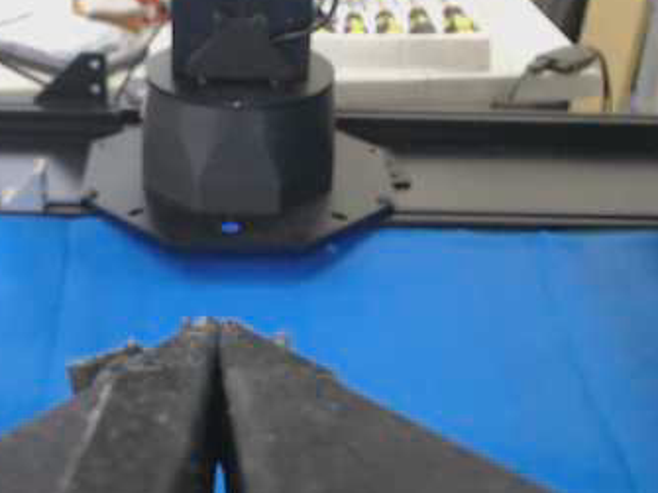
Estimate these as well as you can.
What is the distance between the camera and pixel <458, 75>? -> 111.0 centimetres
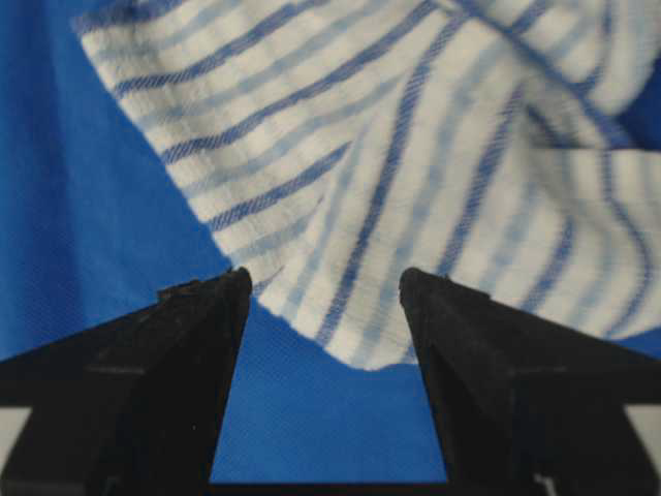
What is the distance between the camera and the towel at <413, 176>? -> 21.6 centimetres
